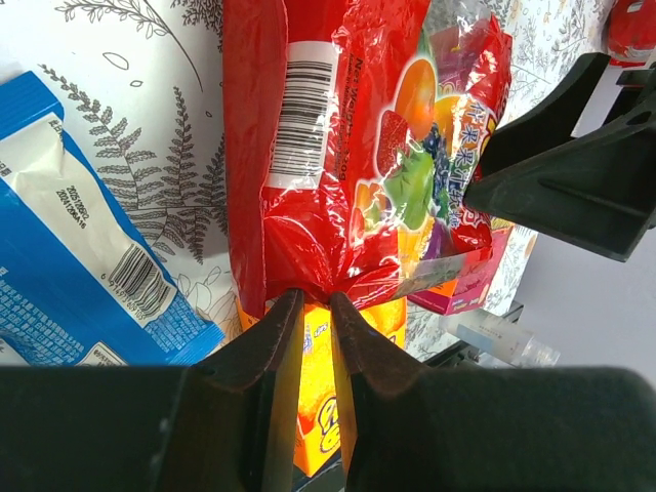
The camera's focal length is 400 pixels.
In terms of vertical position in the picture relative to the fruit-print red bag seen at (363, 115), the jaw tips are further down.
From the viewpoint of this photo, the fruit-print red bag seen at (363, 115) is 0.147m away.
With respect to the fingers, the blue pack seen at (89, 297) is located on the left.
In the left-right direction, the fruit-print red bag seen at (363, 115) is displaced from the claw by 0.017m right.
